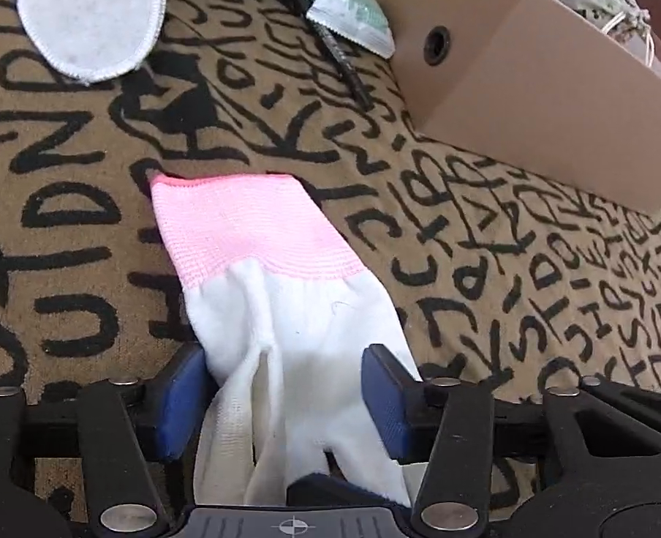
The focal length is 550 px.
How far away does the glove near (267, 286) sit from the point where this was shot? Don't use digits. sixteen centimetres
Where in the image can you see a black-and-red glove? not in this picture
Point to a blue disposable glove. can't see any blue disposable glove
